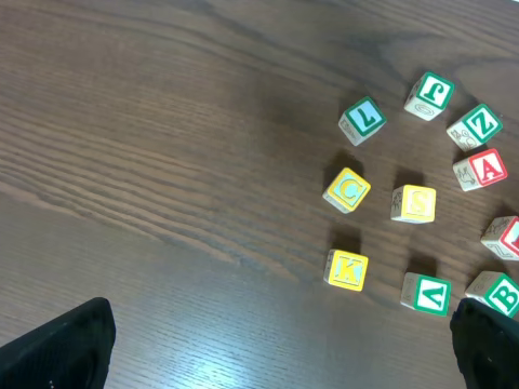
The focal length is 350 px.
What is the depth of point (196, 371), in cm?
31.7
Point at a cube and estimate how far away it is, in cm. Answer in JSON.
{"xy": [481, 171], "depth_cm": 32.0}
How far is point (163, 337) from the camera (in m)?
0.32
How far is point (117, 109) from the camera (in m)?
0.35
